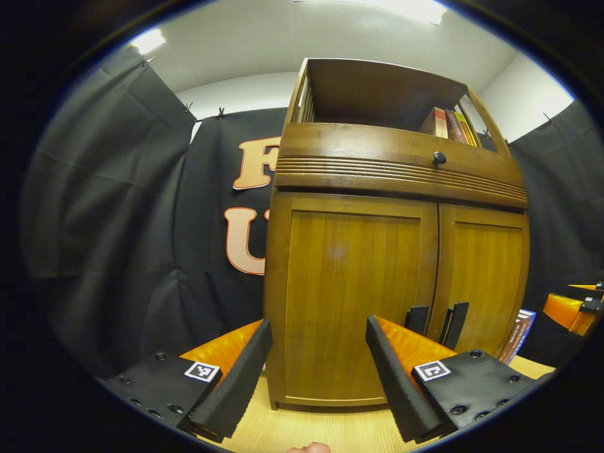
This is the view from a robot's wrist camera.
What's the depth of pixel (233, 156) in this frame?
A. 6909 millimeters B. 3572 millimeters C. 1847 millimeters D. 955 millimeters
D. 955 millimeters
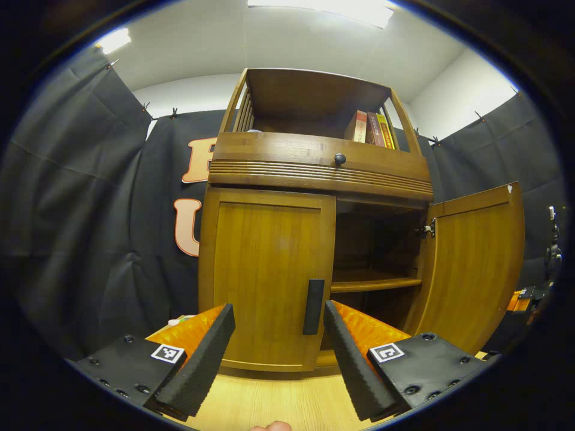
What's the depth of pixel (329, 252) in this frame?
A. 189 millimeters B. 394 millimeters C. 1719 millimeters D. 823 millimeters
B. 394 millimeters
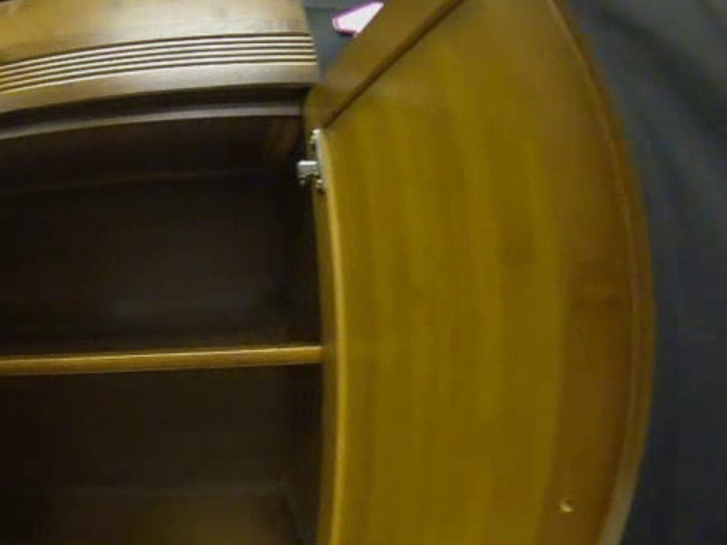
What's the depth of pixel (70, 279) in this frame?
A. 386 millimeters B. 2491 millimeters C. 718 millimeters D. 1338 millimeters
C. 718 millimeters
